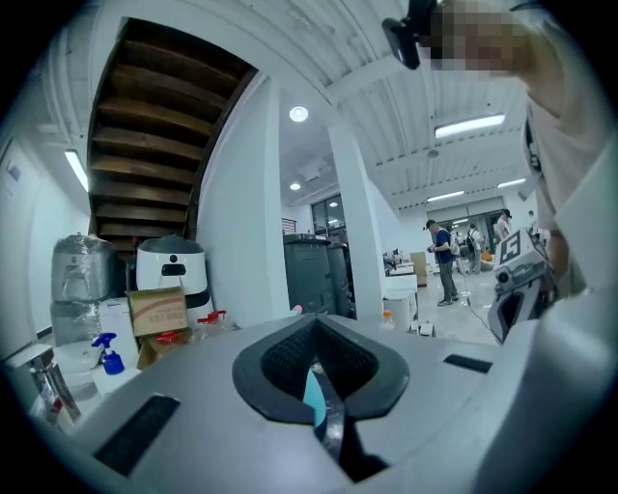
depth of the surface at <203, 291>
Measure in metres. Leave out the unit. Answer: 0.894
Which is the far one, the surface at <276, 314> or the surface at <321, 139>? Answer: surface at <321, 139>
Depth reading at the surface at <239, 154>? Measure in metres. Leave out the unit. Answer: 0.889
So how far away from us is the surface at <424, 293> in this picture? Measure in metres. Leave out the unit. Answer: 2.842
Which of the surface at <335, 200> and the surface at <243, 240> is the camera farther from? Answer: surface at <335, 200>
